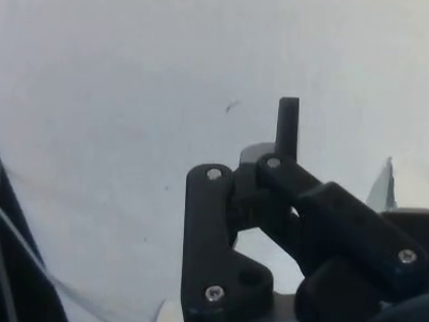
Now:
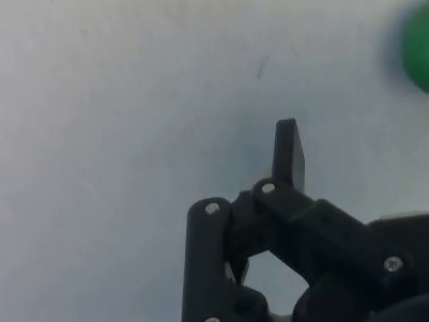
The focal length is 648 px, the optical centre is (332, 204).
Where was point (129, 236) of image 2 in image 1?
[190, 46]
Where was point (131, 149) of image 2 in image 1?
out of view
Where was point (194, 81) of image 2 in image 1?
out of view
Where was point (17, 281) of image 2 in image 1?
[91, 66]
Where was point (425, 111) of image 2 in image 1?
out of view
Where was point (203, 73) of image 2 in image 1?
out of view
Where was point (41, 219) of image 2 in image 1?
[129, 18]
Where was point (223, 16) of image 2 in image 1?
out of view
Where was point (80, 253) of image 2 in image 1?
[149, 51]
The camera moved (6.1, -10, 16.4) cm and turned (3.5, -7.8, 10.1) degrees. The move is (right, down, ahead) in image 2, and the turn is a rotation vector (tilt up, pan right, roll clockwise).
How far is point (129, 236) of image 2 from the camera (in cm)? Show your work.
Same point in image 1: (190, 46)
Lens distortion: small
Corrected for the turn = (190, 46) rotated by (-3.5, 7.8, -10.1) degrees = (260, 109)
Disparity in x = 260 - 129 = 131 px
Pixels from centre = 260 - 332 = -72 px
Depth = (focal length * move right - pixels from centre * move ahead) / disparity = (648 * 6.1 - (-72) * 16.4) / 131 = (3952.8 - (-1180.8)) / 131 = 5133.6 / 131 = 39.2 cm
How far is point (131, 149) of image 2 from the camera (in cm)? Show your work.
Same point in image 1: out of view, so can't triangulate
Depth ~ 34.5 cm
